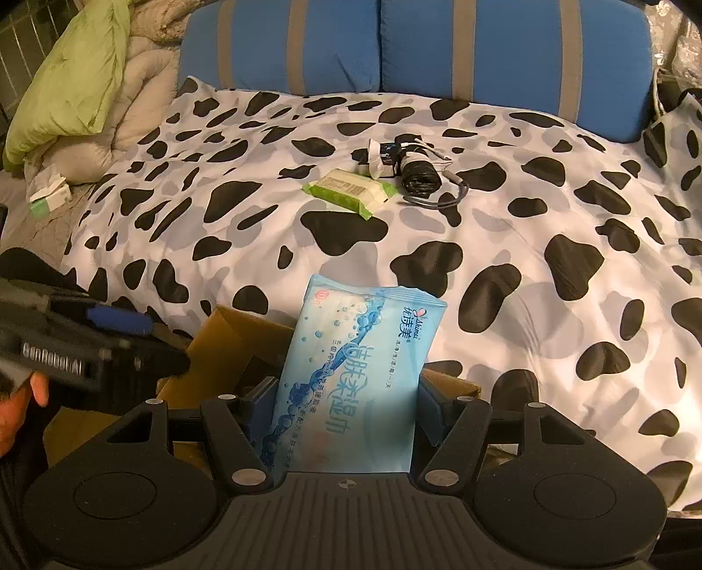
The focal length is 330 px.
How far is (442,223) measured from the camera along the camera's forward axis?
34.8 cm

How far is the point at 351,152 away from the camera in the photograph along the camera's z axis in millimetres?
483

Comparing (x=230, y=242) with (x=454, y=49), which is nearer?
(x=230, y=242)

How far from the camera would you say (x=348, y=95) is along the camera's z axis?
2.091 ft

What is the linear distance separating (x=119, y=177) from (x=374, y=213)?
60.4 centimetres

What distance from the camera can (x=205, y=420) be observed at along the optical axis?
80 mm

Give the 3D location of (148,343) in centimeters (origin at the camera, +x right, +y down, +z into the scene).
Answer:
(-11.4, 2.3, 16.3)

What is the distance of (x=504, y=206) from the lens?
0.354m

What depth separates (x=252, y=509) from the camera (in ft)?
0.154

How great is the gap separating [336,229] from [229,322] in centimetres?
15.6

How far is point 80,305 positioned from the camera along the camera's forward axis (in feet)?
0.613

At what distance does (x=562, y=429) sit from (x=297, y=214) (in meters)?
0.373

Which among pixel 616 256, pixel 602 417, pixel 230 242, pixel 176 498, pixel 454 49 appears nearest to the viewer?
pixel 176 498

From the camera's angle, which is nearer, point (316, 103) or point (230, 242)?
point (230, 242)

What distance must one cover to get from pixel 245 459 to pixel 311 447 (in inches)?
2.40

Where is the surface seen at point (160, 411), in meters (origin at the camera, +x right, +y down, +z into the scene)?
(-0.052, 0.030, 0.077)

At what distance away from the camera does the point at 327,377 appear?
130 mm

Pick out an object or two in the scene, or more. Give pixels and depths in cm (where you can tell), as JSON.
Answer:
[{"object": "rumpled quilt", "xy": [131, 96], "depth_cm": 59.8}, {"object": "cow-print cover", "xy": [504, 272], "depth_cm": 29.1}, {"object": "grey cable", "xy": [441, 205]}, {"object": "green wipes pack", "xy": [348, 191], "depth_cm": 38.2}]
